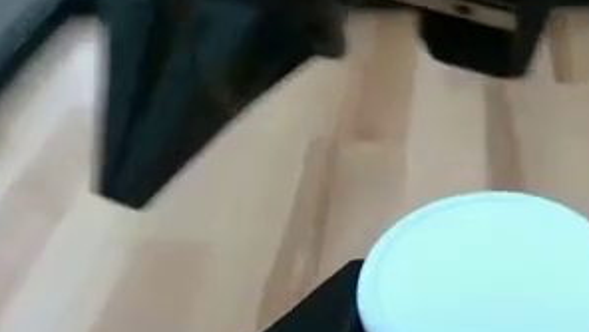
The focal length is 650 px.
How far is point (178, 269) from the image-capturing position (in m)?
0.324

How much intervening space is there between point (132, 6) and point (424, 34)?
84mm

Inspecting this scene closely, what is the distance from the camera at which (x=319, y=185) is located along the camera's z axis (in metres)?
0.350

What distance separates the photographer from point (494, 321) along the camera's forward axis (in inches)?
2.99

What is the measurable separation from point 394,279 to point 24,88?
43.5 cm

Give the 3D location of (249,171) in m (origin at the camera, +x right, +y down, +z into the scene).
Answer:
(-0.023, 0.003, 0.369)

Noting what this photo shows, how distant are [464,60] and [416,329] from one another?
13.5cm

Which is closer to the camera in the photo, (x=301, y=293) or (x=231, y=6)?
(x=231, y=6)

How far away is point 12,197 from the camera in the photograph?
387 millimetres

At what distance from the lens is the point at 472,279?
0.269ft

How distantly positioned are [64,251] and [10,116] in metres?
0.140

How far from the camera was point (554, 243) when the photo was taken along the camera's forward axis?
0.084 metres

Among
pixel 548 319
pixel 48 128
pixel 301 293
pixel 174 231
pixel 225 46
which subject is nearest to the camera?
pixel 548 319

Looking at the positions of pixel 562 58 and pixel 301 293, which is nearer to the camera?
pixel 301 293

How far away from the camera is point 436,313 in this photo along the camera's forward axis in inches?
3.12

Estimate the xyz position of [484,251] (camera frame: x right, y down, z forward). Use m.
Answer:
(0.026, 0.012, 0.085)

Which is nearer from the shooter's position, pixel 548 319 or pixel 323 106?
pixel 548 319

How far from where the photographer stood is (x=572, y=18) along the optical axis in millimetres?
432

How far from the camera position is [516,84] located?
38.5 cm

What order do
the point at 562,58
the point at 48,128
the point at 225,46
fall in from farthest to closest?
the point at 48,128, the point at 562,58, the point at 225,46

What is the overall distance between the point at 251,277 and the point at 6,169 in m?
0.176

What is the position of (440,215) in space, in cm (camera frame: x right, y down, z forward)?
(2.2, 0.7, 9.3)
